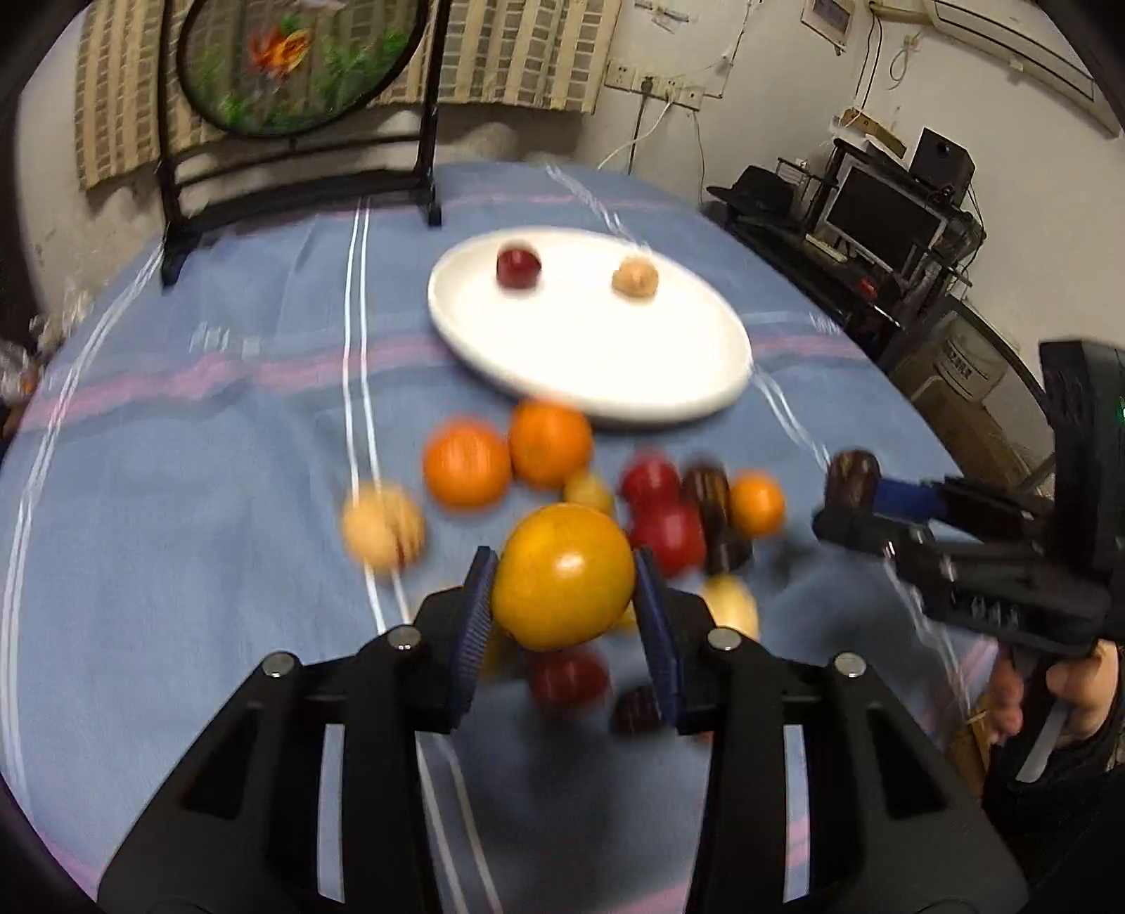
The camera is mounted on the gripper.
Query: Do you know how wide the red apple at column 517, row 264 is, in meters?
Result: 0.04 meters
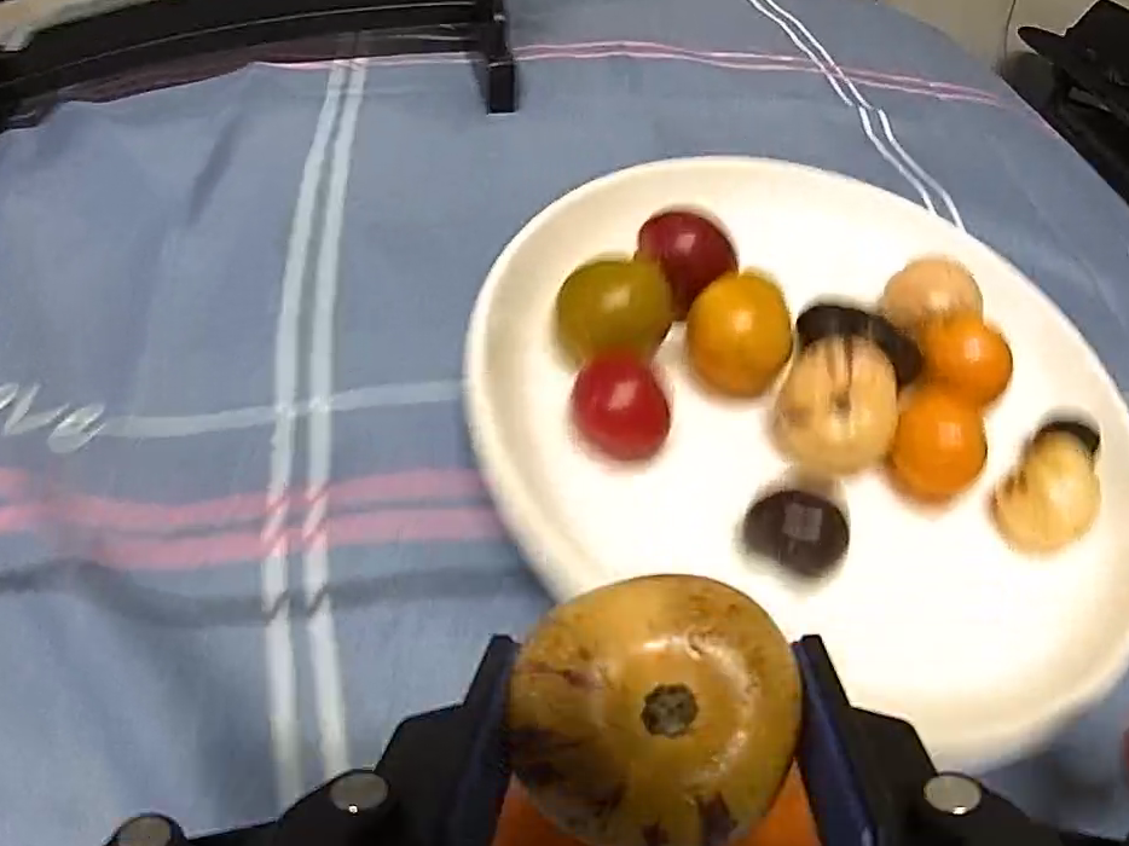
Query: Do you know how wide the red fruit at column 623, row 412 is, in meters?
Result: 0.03 meters
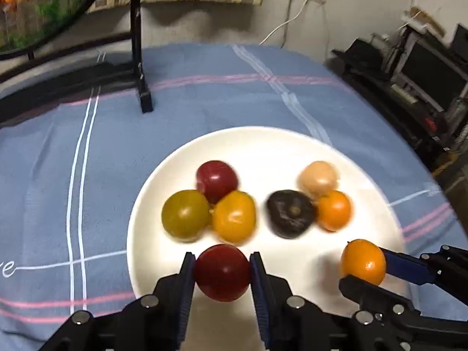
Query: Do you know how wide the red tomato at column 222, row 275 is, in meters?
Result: 0.03 meters
